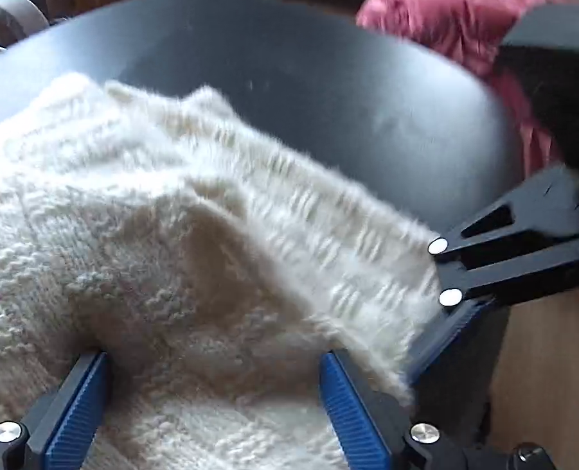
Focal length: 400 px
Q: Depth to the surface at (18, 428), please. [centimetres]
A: Approximately 6.1 centimetres.
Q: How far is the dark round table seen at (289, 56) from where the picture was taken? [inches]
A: 15.4 inches.
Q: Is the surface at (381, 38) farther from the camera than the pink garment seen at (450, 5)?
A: no
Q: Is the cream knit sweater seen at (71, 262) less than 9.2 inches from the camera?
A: yes
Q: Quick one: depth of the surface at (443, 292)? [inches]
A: 5.6 inches or so.
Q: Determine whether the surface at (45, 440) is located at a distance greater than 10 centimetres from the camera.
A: no
